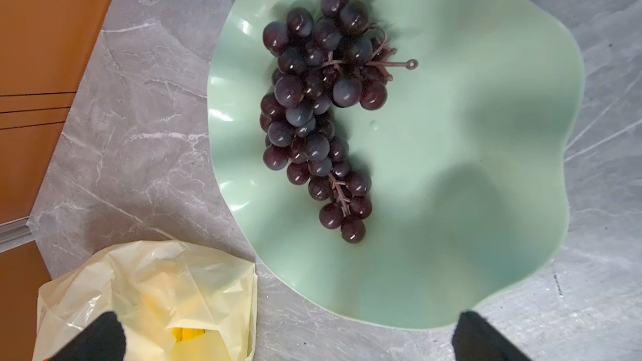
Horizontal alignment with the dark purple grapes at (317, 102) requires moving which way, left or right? Right.
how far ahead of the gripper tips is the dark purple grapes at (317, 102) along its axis Approximately 0.149 metres.
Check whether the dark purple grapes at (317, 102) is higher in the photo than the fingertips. Yes.
